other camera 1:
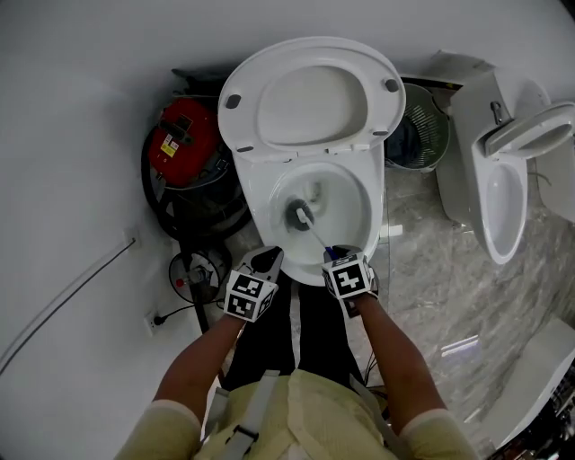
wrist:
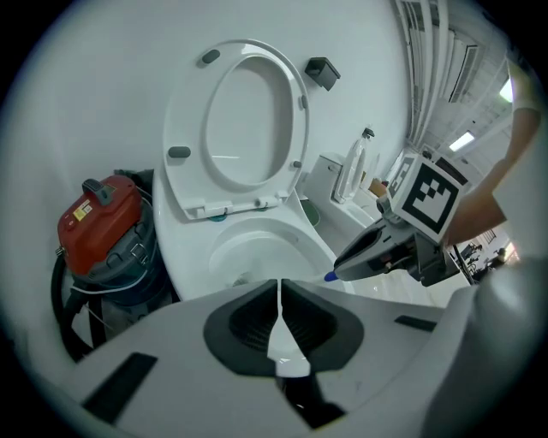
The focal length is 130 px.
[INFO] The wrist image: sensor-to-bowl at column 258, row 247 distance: 43 centimeters
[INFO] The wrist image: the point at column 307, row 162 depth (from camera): 100 centimeters
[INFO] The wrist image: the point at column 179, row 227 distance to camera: 24 centimeters
